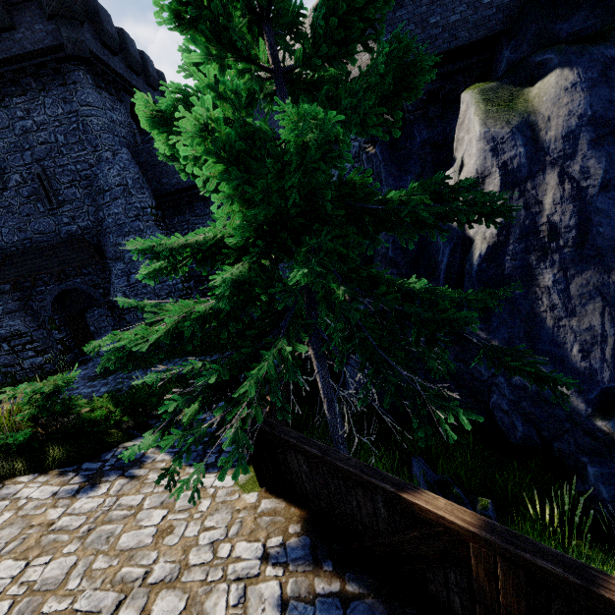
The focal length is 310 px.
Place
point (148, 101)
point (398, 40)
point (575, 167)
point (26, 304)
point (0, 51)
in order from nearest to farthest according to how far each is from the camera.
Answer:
point (398, 40) < point (148, 101) < point (575, 167) < point (0, 51) < point (26, 304)

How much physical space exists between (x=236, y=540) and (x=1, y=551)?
294 centimetres

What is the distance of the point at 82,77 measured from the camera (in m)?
14.5

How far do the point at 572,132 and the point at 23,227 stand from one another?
72.4 ft

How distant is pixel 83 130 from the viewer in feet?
49.4

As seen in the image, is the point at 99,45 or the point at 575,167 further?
the point at 99,45

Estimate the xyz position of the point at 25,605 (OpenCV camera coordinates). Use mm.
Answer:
(-2952, 3115, 3276)

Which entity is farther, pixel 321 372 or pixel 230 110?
pixel 321 372

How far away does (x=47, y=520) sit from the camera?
173 inches

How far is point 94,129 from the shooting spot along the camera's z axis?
593 inches

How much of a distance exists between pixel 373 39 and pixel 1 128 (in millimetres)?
19397

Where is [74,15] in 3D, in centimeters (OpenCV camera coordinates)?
(-1012, -1268, 1359)

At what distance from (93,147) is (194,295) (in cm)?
854

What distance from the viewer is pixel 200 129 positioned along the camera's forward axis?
2395mm

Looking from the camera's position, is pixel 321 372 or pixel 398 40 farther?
pixel 321 372

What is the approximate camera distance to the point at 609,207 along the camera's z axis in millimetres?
5247

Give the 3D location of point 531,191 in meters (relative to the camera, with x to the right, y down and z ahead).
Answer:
(4.07, -2.12, 5.74)

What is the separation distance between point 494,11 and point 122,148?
16.4 metres

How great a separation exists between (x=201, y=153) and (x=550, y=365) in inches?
247

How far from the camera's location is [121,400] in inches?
292

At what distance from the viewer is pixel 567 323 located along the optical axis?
5.36 meters

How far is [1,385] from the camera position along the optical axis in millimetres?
17194

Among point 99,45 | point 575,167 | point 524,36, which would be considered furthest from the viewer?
point 99,45
